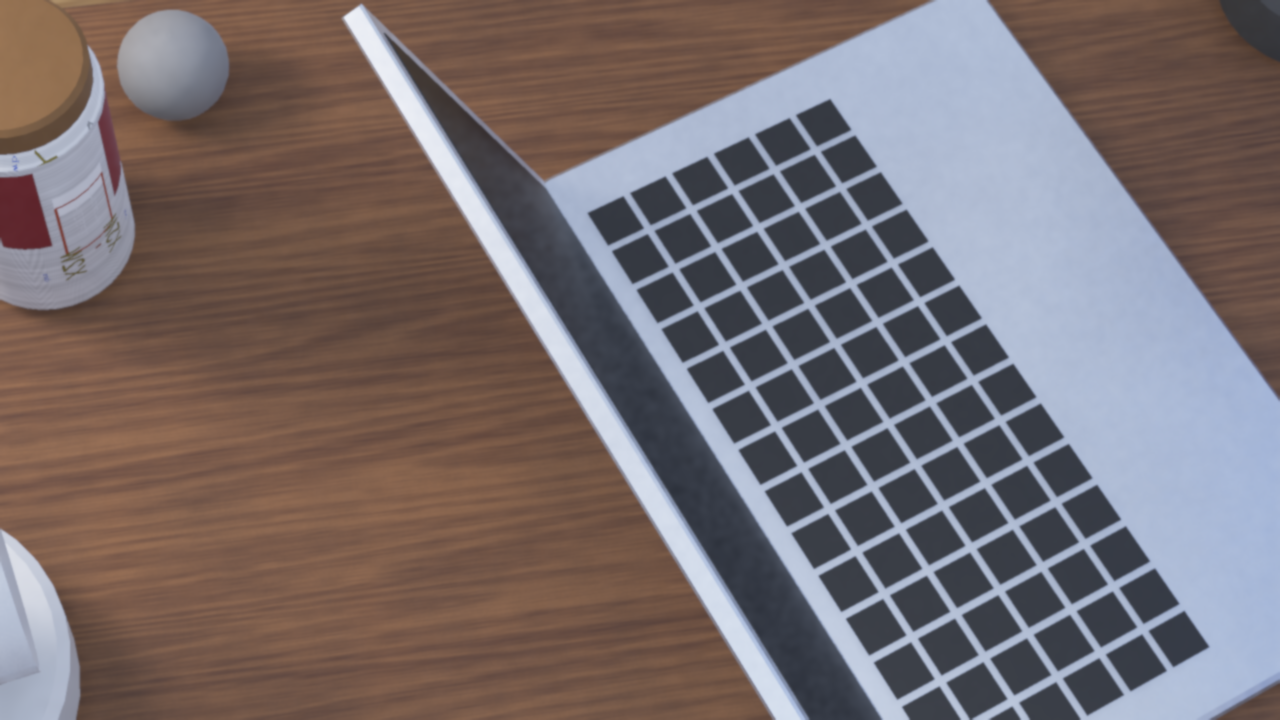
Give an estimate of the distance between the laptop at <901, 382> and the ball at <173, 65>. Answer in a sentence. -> My estimate is 30.2cm.
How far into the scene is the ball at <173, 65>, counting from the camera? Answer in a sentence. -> Its depth is about 101.6cm.
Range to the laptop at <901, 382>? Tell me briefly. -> 100.6cm, roughly.
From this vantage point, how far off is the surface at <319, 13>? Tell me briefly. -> Roughly 107.7cm.
